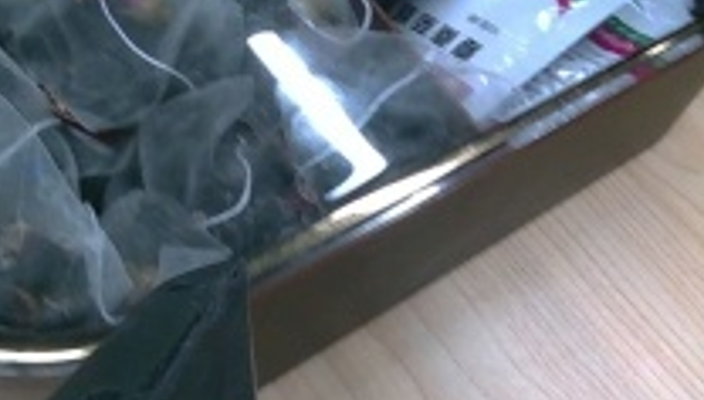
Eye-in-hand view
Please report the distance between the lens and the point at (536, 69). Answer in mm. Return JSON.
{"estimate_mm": 197}
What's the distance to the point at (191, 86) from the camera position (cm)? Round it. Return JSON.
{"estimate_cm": 17}
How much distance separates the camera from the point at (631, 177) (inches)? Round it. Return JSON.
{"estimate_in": 9}
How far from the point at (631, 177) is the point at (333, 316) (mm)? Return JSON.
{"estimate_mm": 120}
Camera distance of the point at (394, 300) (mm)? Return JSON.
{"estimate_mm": 204}
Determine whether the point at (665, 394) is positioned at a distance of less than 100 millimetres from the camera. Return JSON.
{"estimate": false}
